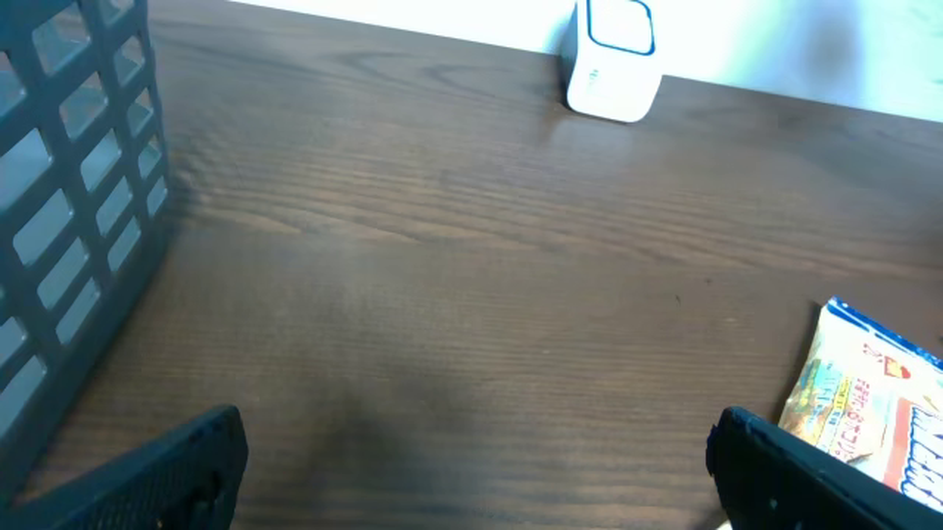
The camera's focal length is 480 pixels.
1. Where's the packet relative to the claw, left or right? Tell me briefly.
Right for the packet.
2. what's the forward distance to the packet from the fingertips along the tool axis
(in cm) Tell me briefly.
Close to 12.6 cm.
